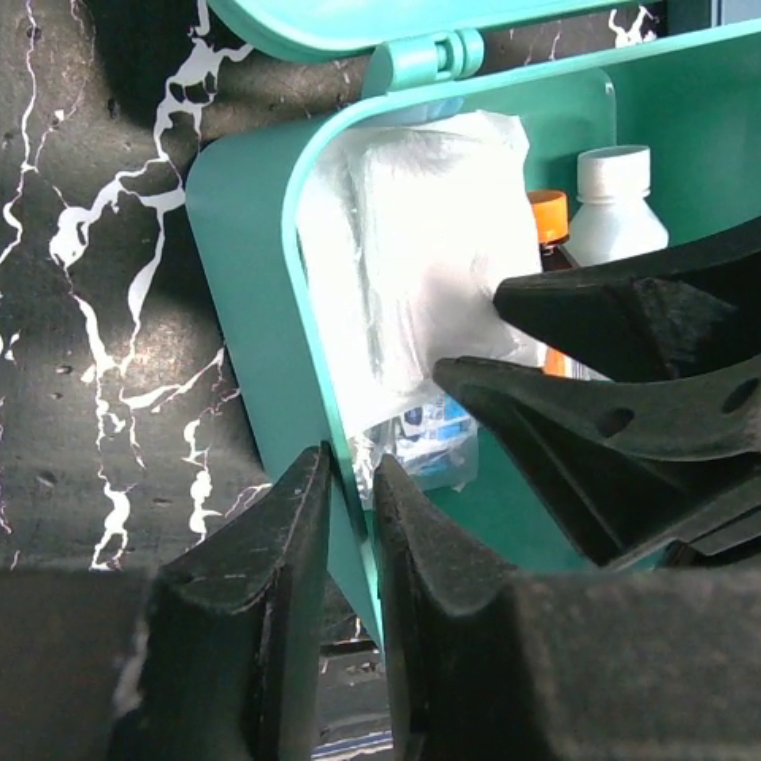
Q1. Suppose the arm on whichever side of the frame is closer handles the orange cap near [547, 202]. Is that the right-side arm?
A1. yes

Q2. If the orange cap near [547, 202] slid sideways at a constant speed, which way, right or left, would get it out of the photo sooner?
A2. right

